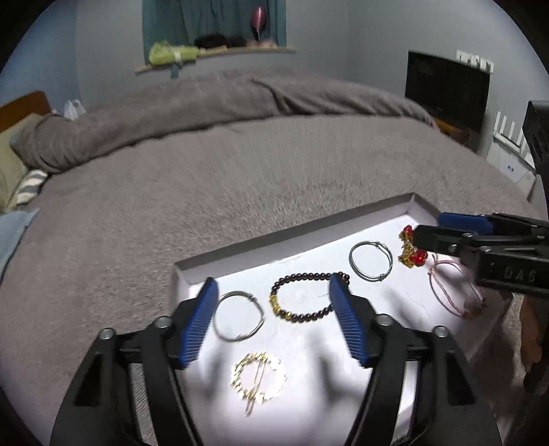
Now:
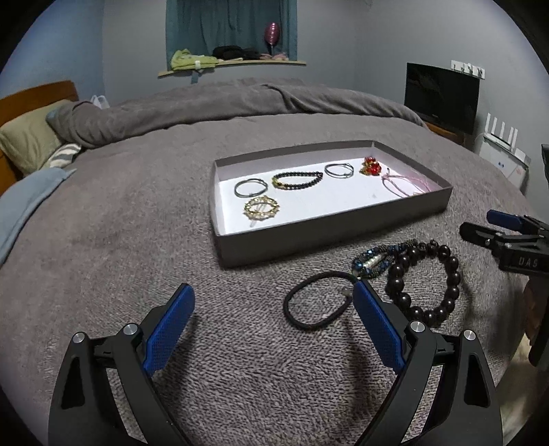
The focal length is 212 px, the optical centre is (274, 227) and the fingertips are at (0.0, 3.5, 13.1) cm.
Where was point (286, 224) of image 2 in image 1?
out of view
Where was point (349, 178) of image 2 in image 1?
[386, 278]
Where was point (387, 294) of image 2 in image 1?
out of view
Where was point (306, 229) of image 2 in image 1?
out of view
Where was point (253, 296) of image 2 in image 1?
out of view
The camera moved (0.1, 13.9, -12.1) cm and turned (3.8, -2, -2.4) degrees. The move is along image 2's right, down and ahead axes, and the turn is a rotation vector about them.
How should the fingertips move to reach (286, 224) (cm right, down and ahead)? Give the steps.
In image 1: out of view, so can't triangulate
Depth by eye ≈ 15.8 cm
Right of the camera = (x − centre x) × depth / focal length = (286 − 274) × 15.8 / 212 = 0.9 cm
Down from the camera = (y − centre y) × depth / focal length = (224 − 227) × 15.8 / 212 = -0.2 cm
Offset = (right, down, depth) − fingertips = (0.9, -0.2, 15.8) − (0.0, 3.5, 13.1) = (0.9, -3.7, 2.7) cm
Between the fingers? no
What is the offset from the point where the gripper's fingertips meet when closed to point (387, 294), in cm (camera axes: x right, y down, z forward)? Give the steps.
In image 1: out of view, so can't triangulate
Depth by eye ≈ 13.9 cm
Right of the camera ≈ 8.6 cm
Down from the camera ≈ 5.1 cm
Offset = (right, down, depth) − fingertips = (8.6, 5.1, 13.9) − (0.0, 3.5, 13.1) = (8.6, 1.6, 0.8) cm
Between the fingers? no
